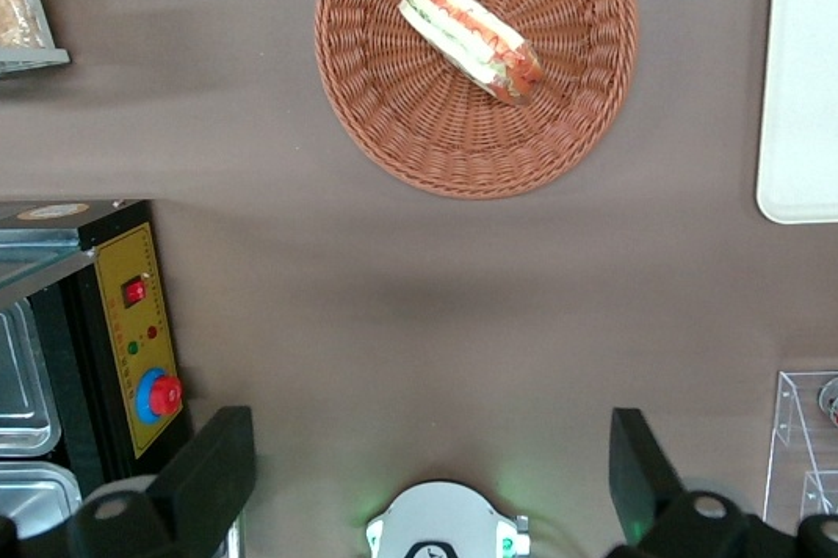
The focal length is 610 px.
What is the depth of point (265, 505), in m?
0.770
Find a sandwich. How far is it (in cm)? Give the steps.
Position in the image: (473, 33)
Opposite edges: (449, 60), (488, 11)
Span in pixels = sqrt((488 - 449)^2 + (60 - 11)^2) = 63 px
Actual span: about 5.1 cm
Depth = focal length * actual span / span in pixels = 610 * 5.1 / 63 = 49.4 cm
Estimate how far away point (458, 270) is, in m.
0.672
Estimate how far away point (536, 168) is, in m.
0.592
